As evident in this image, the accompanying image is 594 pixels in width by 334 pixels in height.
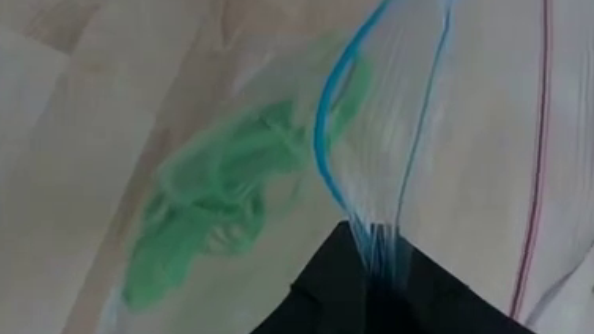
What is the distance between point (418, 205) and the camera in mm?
288

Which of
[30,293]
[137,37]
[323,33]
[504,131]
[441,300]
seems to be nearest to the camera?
[441,300]

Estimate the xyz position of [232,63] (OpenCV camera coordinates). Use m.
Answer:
(-0.031, -0.050, 0.247)

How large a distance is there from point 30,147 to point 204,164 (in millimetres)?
71

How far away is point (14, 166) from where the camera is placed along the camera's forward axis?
0.21 m

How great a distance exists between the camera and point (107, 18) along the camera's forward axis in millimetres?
224

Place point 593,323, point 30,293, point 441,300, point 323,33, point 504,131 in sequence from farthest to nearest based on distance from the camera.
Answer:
1. point 593,323
2. point 504,131
3. point 323,33
4. point 30,293
5. point 441,300

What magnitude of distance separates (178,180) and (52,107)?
60mm

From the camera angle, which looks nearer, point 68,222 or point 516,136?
point 68,222

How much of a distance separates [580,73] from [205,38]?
0.859ft

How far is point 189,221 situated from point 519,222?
0.21m

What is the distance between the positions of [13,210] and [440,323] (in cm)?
19.5

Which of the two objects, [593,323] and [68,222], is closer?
[68,222]

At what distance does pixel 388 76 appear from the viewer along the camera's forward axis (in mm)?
281

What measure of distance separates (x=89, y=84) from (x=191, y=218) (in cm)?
7.3

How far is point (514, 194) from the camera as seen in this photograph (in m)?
0.32

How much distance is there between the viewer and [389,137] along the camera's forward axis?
0.28 metres

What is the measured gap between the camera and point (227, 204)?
240mm

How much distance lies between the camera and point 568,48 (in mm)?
343

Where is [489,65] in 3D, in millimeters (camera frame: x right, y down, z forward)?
(119, -63, 314)

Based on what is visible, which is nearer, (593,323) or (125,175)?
(125,175)

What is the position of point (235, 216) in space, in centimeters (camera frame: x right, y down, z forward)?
(-2.9, 2.3, 24.2)

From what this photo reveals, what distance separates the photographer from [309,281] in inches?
3.04
